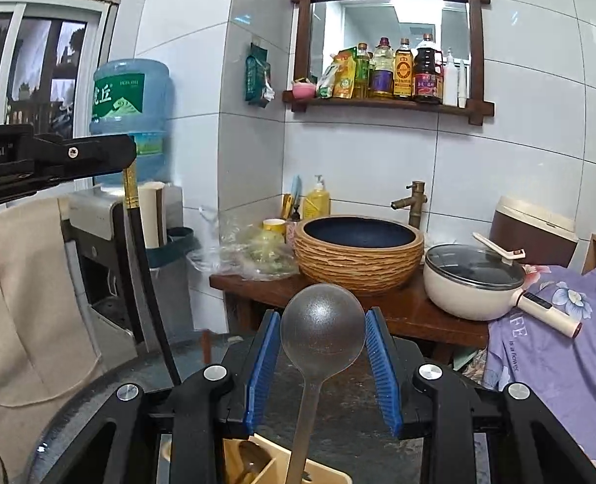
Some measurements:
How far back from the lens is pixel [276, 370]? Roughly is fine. 515 mm
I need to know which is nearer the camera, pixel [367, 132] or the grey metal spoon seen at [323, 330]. The grey metal spoon seen at [323, 330]
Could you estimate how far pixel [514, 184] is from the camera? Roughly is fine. 848 mm
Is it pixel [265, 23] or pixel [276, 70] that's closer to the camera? Pixel [265, 23]
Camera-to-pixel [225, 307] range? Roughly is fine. 991 mm
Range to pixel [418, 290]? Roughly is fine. 809 mm
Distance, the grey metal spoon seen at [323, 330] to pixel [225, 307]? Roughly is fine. 931 mm
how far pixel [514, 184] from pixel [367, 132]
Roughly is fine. 570 mm
